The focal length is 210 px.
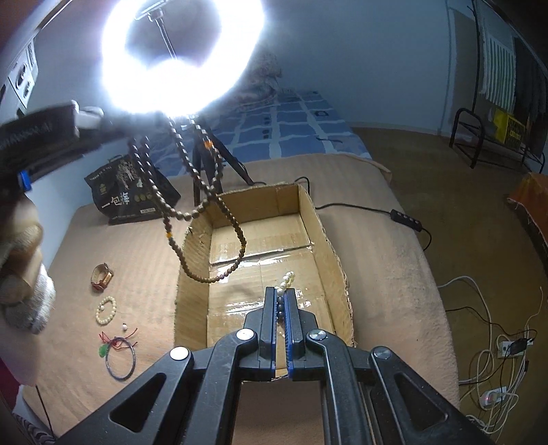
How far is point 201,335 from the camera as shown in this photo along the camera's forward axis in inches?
8.93

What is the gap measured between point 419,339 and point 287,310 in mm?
222

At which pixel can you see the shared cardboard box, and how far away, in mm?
(315, 232), 285 mm

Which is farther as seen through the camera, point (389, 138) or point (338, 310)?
point (389, 138)

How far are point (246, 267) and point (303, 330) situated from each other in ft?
0.736

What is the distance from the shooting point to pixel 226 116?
36.09 inches

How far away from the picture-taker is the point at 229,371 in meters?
0.057

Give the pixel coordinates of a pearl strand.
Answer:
(287,279)

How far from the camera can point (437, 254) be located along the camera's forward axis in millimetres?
627

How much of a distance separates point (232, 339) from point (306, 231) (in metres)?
0.269

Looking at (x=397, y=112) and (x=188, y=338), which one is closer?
(x=188, y=338)

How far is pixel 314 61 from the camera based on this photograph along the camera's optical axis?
1.077 m

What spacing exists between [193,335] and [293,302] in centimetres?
16.7

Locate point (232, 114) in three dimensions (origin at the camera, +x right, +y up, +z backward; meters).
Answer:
(-0.219, 0.629, -0.925)

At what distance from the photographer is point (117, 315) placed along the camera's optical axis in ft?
0.892

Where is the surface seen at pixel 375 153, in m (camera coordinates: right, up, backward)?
(0.632, 0.536, -1.153)

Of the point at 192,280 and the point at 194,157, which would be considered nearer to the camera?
the point at 192,280

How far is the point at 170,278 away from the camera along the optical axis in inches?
12.33

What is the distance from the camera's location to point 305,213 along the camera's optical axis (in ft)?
1.057
